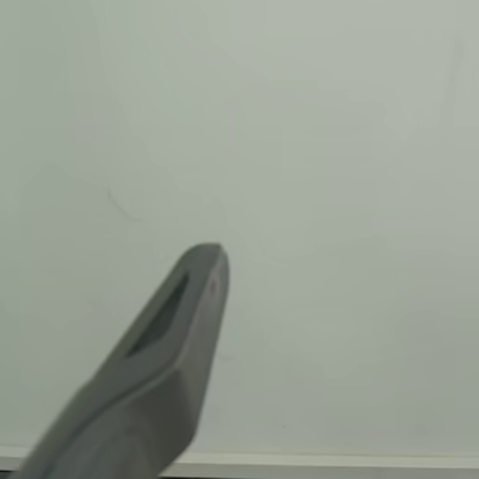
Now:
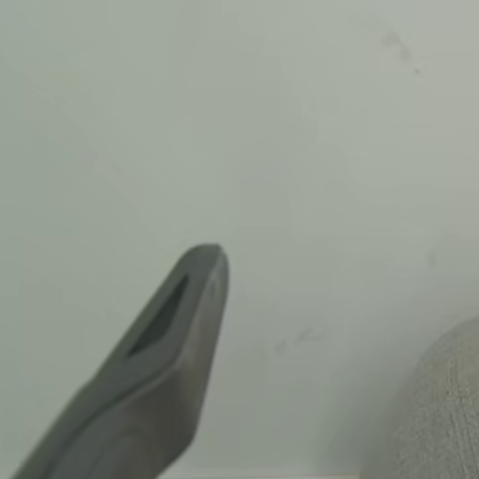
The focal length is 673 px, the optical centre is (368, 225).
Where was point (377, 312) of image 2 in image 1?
out of view
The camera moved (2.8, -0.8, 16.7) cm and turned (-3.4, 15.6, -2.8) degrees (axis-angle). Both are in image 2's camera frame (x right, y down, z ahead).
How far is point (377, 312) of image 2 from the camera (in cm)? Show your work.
In image 1: out of view, so can't triangulate
Depth ≈ 47.6 cm
